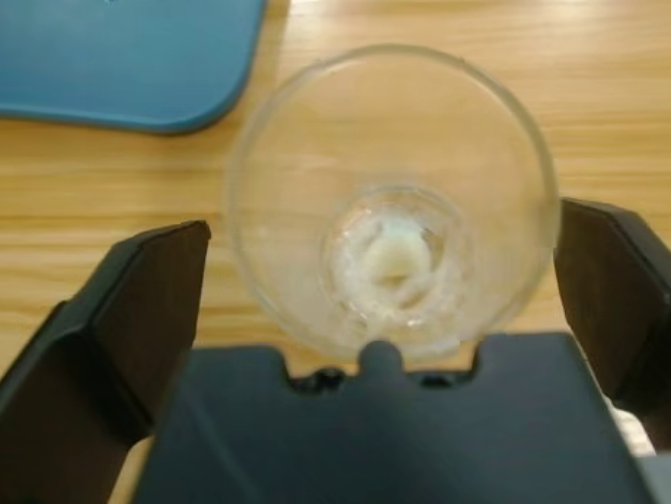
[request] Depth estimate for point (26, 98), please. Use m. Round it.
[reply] 0.22 m
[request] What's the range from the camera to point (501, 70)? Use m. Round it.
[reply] 0.18 m
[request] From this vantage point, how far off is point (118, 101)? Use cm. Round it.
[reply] 21 cm
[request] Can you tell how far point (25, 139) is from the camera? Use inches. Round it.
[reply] 8 in
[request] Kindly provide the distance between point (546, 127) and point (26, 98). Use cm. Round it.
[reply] 24 cm
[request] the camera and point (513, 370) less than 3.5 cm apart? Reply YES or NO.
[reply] NO
